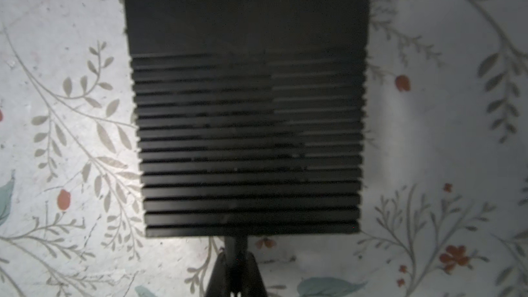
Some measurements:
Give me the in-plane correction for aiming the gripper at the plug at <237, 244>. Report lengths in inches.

0.0 inches right, 0.7 inches up

